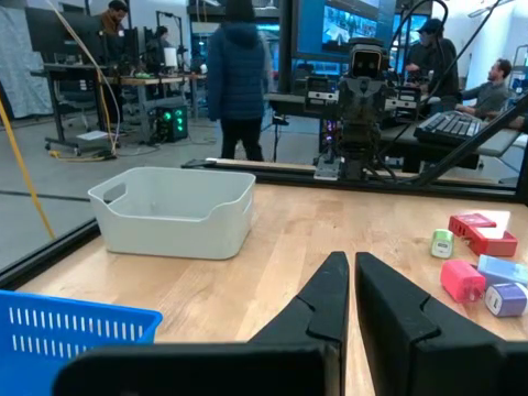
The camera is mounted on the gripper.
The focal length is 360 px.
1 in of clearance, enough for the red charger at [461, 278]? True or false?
false
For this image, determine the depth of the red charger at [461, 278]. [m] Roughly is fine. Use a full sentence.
The red charger at [461, 278] has a depth from the camera of 0.42 m.
